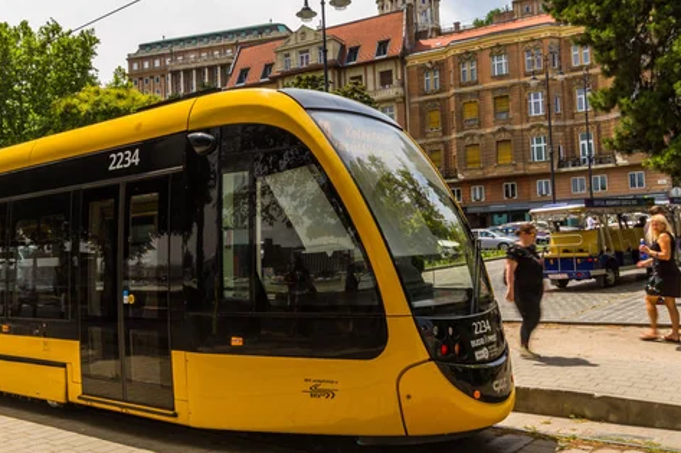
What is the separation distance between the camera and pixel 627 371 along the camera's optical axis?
24.0 feet

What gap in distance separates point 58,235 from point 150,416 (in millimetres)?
2319

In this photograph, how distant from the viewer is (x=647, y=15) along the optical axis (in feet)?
61.0

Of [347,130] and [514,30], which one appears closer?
[347,130]

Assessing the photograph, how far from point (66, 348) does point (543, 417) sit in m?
4.81

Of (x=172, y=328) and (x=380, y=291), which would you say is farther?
(x=172, y=328)

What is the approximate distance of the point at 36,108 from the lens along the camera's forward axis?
36.8 m

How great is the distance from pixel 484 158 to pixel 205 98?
158ft

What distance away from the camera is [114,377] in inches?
244

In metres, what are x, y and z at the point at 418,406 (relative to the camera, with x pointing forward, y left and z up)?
(4.79, -0.56, -1.29)

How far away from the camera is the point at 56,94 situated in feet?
122

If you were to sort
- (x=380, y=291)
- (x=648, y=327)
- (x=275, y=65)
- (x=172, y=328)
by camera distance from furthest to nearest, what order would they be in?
(x=275, y=65) > (x=648, y=327) > (x=172, y=328) > (x=380, y=291)

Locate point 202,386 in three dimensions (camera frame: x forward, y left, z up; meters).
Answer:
(5.54, 1.15, -1.33)

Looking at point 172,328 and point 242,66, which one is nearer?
point 172,328

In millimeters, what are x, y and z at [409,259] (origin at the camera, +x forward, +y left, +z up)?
(5022, -524, -250)

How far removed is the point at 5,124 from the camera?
36.4m

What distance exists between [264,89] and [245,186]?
866 millimetres

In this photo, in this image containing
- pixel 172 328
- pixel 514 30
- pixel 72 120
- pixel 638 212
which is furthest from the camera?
pixel 514 30

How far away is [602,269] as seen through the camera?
17281 mm

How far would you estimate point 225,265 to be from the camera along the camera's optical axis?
5485 mm

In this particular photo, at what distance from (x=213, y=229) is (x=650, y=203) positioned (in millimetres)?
16969

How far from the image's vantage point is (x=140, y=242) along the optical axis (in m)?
6.13

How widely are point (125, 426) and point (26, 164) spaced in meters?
3.18
